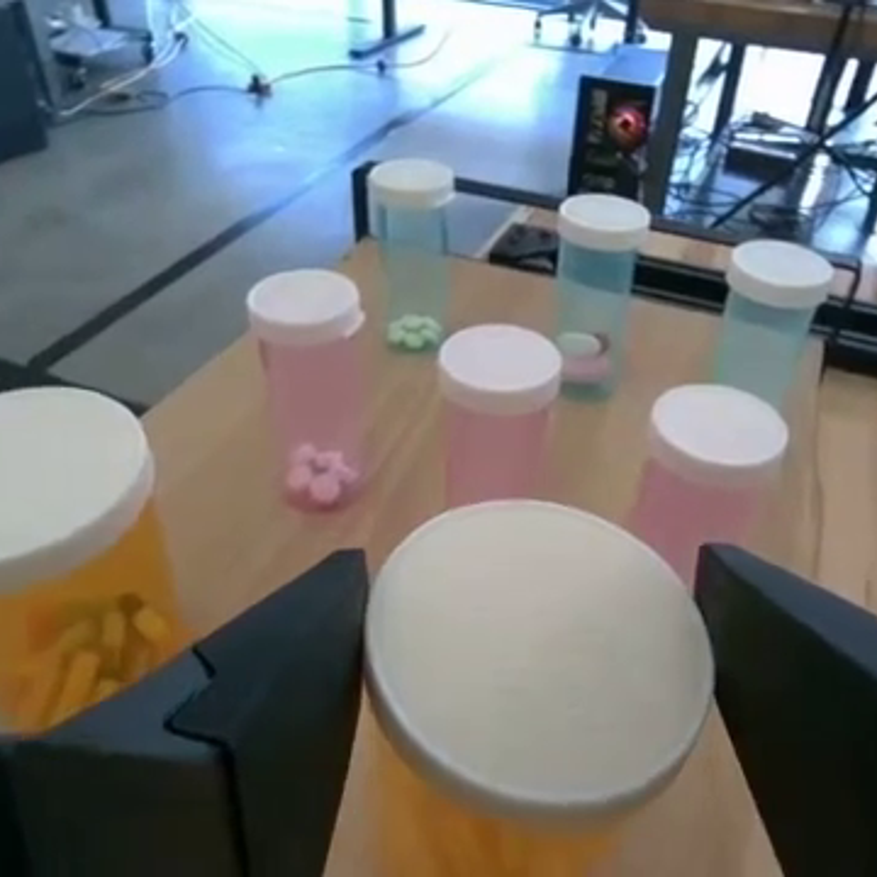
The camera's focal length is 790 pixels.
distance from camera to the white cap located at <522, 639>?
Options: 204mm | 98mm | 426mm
98mm
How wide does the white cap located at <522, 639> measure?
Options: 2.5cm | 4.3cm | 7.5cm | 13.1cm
4.3cm
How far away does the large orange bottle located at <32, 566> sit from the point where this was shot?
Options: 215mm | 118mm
118mm
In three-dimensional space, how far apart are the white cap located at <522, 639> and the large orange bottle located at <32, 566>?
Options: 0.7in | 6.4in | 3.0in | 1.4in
3.0in
